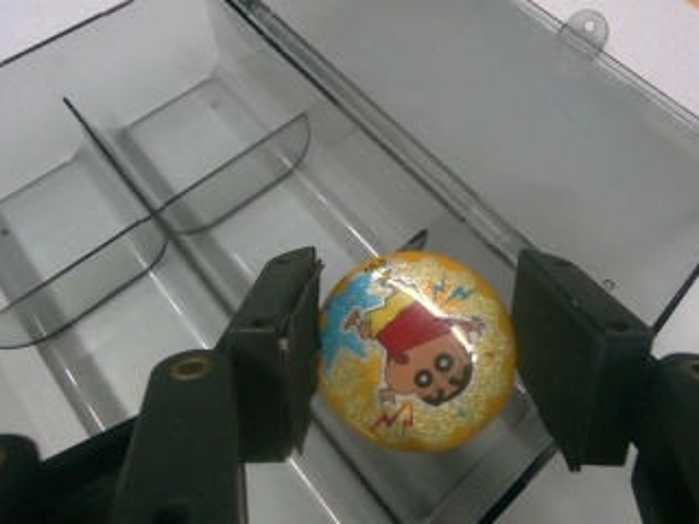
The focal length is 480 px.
> Point to the open lid.
(x=562, y=121)
> What's the depth to the surface at (x=398, y=86), in m? Number only.
0.200
